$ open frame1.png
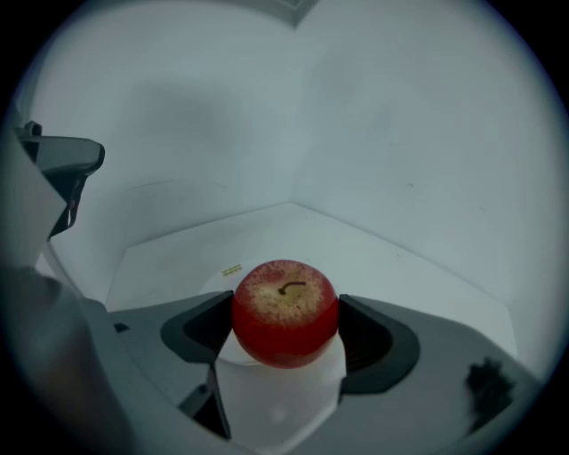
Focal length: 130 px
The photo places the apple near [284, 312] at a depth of 0.059 m.
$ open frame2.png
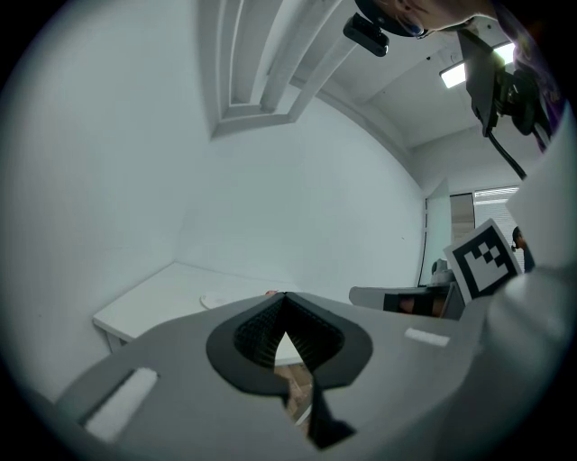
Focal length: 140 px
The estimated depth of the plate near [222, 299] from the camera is 0.460 m.
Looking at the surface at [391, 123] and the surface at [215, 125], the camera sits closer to the surface at [215, 125].
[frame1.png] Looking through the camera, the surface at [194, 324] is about 0.043 m away.
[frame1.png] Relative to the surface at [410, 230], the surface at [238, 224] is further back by 0.131 m.
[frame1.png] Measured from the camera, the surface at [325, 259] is 0.251 m away.
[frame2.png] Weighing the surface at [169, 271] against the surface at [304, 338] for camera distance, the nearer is the surface at [304, 338].
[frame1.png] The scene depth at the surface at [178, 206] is 0.330 m.
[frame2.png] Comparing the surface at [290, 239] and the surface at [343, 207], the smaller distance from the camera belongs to the surface at [290, 239].
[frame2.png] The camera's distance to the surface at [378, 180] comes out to 1.338 m.
